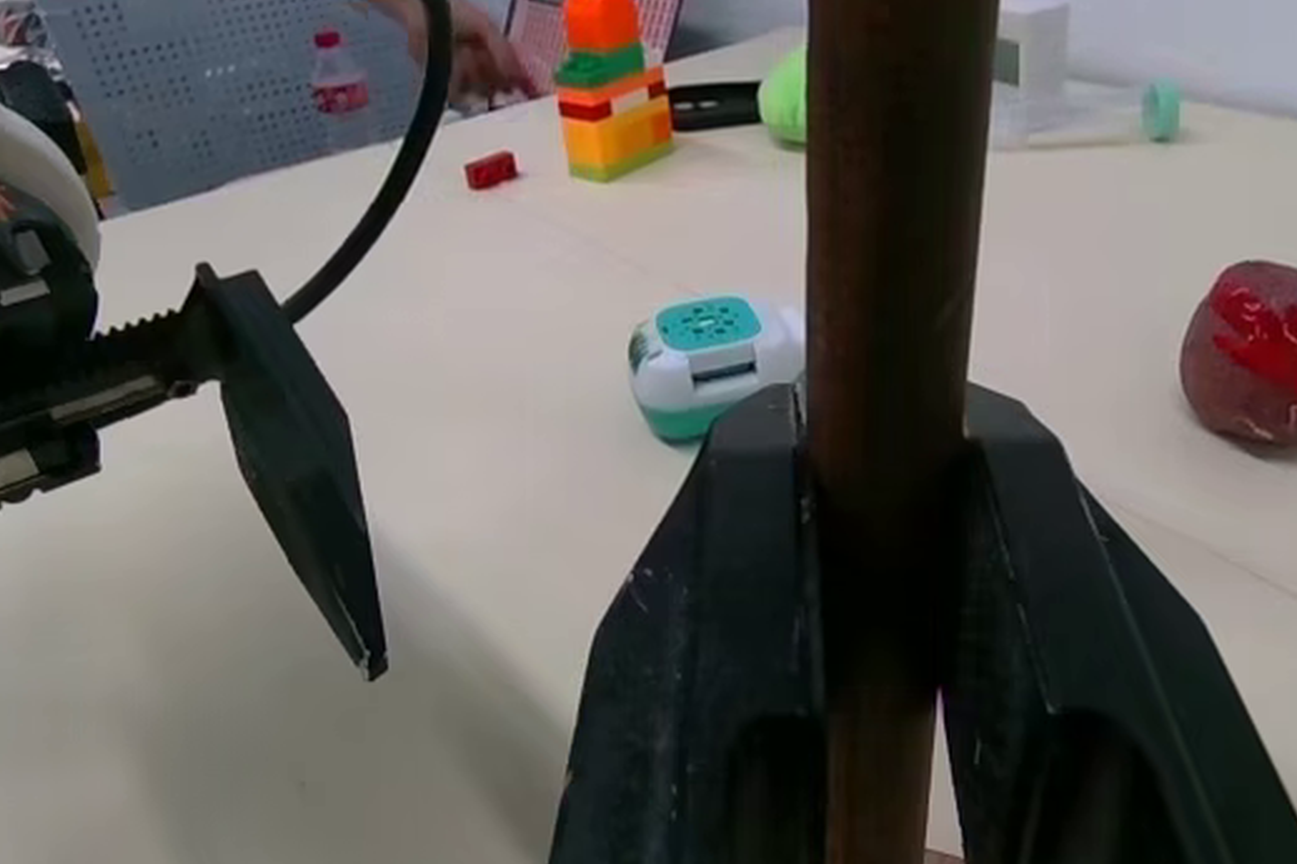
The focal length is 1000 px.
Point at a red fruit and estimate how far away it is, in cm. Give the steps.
Pixel: (1265, 351)
Edges: (1249, 444), (1293, 269)
Apparent span = sqrt((1293 - 1249)^2 + (444 - 269)^2) = 180 px
Real span ≈ 5.7 cm
Distance from the camera = focal length * real span / apparent span = 1000 * 5.7 / 180 = 31.7 cm
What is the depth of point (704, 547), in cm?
6.8
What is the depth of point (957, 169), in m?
0.066
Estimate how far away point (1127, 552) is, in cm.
7.0
